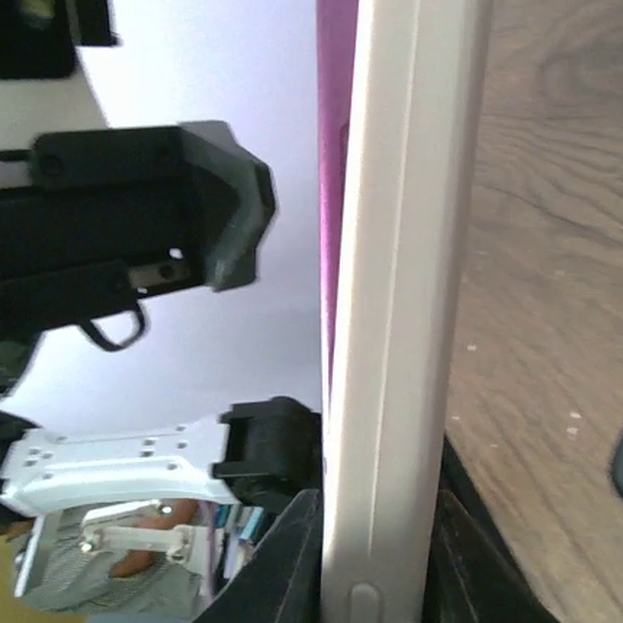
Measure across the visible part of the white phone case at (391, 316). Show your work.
Physical size ~ 1.1 cm
Edge pixels: (339, 312), (453, 321)
Size in pixels = sqrt((453 - 339)**2 + (321 - 312)**2) = 114 px
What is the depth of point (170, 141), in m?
0.21
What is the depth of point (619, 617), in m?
0.24
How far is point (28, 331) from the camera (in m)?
0.20
